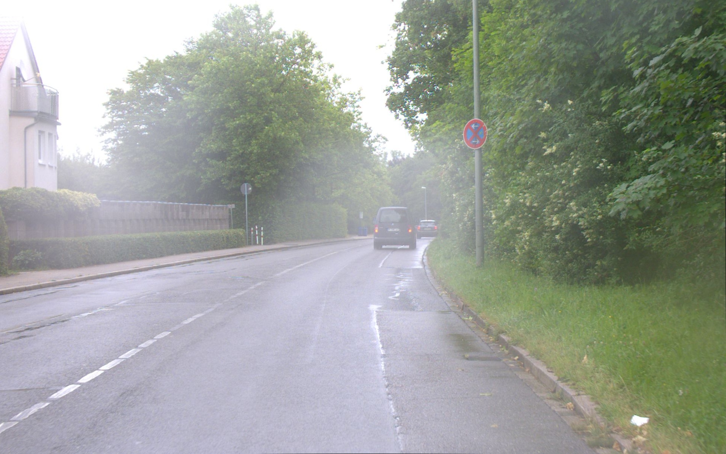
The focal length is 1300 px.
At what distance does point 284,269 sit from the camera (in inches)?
1302

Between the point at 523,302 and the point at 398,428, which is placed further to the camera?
the point at 523,302

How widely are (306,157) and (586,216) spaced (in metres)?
55.8

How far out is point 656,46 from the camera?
16.5 meters

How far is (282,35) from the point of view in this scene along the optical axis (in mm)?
75430

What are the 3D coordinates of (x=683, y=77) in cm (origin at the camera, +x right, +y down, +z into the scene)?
(403, -180, 1618)

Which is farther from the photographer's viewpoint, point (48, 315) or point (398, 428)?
point (48, 315)

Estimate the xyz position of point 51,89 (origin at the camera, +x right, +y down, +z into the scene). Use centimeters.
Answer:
(-1366, -582, 5735)

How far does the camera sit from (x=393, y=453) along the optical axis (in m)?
8.26

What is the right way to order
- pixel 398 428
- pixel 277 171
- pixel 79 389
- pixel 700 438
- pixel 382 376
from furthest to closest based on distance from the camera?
pixel 277 171
pixel 382 376
pixel 79 389
pixel 398 428
pixel 700 438

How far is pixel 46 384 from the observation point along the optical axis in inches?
452

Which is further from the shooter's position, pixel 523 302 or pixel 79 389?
pixel 523 302

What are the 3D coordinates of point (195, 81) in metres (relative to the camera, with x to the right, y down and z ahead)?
(-9.77, -8.28, 76.76)

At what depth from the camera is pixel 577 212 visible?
1831cm

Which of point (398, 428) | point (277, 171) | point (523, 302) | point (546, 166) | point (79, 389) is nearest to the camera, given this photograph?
point (398, 428)

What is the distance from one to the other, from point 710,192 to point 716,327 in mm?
2513

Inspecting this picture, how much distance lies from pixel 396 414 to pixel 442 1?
47.4m

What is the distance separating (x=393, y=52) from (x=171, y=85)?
2444 centimetres

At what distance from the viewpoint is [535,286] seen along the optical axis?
19.0m

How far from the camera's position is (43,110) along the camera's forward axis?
53.0 metres

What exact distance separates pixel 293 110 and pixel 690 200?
60.0m

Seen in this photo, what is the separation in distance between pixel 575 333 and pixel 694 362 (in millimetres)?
3254

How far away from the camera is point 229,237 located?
58323 mm
